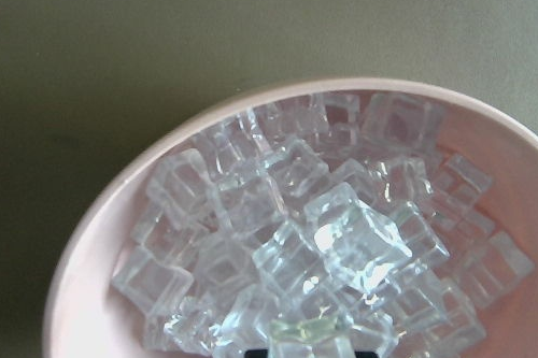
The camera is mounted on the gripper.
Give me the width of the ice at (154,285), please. I'd say 0.020 metres.
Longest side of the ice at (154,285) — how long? About 0.029 metres.
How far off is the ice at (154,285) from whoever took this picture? About 0.214 metres from the camera.
